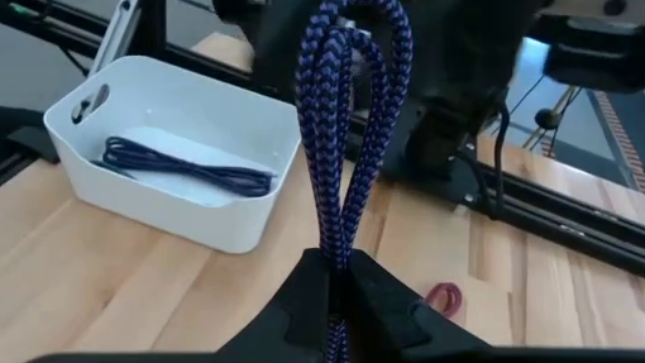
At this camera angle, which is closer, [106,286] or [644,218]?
[106,286]

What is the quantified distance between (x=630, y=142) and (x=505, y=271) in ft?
9.41

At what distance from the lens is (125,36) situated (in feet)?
1.45

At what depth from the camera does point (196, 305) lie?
1.031 feet

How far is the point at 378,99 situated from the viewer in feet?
0.31

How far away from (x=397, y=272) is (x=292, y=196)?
0.13 m

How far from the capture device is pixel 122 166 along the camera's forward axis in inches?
15.34

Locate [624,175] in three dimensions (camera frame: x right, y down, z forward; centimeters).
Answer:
(166.5, -3.3, 235.9)

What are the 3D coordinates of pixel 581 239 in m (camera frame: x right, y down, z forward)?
(0.293, 0.067, 0.479)

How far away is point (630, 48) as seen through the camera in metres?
0.16

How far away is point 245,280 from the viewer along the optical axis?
343 millimetres

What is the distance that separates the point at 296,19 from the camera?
133mm

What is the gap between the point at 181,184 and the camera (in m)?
0.40

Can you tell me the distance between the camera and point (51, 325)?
0.898 feet

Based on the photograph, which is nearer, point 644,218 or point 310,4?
point 310,4

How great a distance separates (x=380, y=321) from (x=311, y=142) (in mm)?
39

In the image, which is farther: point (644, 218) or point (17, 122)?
point (644, 218)

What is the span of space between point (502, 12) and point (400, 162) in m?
0.34

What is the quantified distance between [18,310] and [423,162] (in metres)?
0.41

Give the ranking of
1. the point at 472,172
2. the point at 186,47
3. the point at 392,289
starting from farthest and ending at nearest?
the point at 186,47, the point at 472,172, the point at 392,289

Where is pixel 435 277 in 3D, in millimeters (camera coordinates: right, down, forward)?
(109, 93, 400)

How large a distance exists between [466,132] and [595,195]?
26.3 cm

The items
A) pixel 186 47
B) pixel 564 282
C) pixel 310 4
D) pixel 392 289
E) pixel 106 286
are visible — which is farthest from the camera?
pixel 186 47
